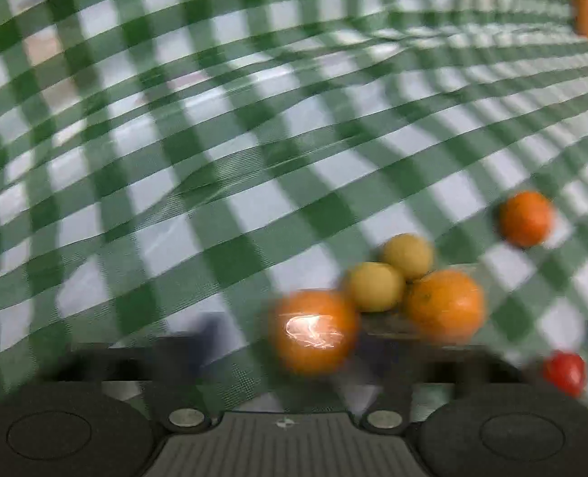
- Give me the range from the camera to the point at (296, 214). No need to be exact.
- It's 193 millimeters away.
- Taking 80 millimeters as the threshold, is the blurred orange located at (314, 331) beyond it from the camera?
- Yes.
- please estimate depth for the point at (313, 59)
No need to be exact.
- Its depth is about 275 millimeters.
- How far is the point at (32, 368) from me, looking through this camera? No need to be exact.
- It's 138 millimeters away.
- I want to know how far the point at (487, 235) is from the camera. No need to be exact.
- Depth: 188 millimeters.
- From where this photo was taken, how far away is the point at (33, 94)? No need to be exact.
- About 222 millimeters.
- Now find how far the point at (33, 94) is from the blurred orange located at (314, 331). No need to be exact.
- Close to 316 millimeters.
